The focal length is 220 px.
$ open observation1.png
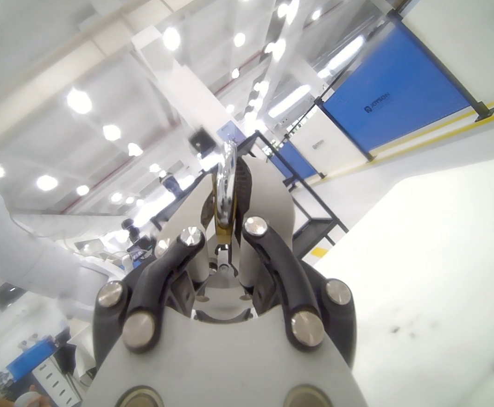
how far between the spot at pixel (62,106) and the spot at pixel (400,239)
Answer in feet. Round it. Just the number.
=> 12
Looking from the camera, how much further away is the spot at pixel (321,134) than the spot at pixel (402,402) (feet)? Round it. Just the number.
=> 10
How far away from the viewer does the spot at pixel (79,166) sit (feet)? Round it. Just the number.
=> 13
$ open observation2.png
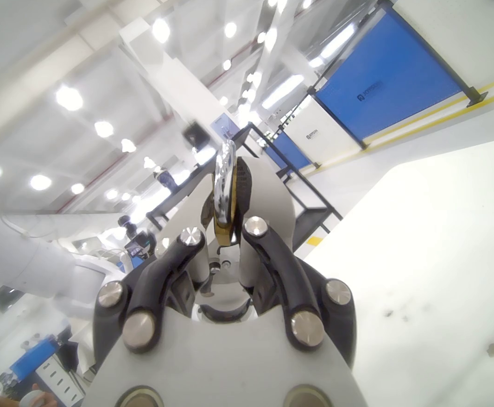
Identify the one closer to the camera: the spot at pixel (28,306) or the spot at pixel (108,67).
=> spot at pixel (108,67)
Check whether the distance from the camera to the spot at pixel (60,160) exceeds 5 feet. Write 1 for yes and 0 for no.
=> 1
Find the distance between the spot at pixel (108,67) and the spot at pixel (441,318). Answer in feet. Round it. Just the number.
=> 12
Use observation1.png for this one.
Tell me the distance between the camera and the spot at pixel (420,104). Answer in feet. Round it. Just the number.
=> 7
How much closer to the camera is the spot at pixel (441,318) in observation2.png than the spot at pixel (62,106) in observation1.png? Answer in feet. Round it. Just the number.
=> 8
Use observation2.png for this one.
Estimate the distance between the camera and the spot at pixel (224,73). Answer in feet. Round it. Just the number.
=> 15
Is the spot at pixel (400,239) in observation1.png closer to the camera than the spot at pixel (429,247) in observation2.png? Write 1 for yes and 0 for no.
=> 0
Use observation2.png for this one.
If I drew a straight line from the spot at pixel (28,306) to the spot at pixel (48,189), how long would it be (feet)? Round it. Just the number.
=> 8
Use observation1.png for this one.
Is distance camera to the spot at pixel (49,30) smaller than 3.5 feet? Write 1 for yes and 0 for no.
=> 0
